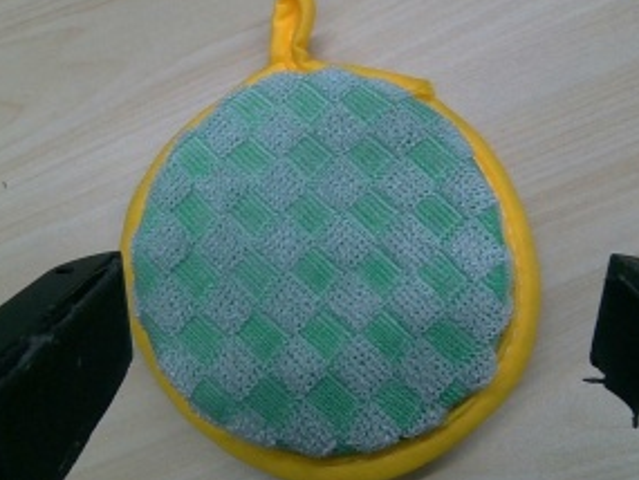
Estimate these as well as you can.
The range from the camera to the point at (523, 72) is 165 mm.
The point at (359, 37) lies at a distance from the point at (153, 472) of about 161 mm.
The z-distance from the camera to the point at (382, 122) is 137 mm.
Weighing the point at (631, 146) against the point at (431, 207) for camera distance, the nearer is the point at (431, 207).
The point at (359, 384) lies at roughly 128 mm from the camera.
